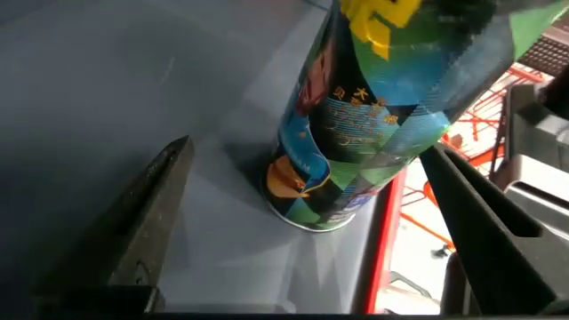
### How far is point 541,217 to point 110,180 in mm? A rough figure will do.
453 millimeters

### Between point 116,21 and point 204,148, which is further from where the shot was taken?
Point 116,21

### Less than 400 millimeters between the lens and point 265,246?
Yes

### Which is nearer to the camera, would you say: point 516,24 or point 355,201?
Point 516,24

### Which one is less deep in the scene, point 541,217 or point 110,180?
Point 110,180

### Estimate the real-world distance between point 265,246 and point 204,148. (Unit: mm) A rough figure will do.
69 millimeters

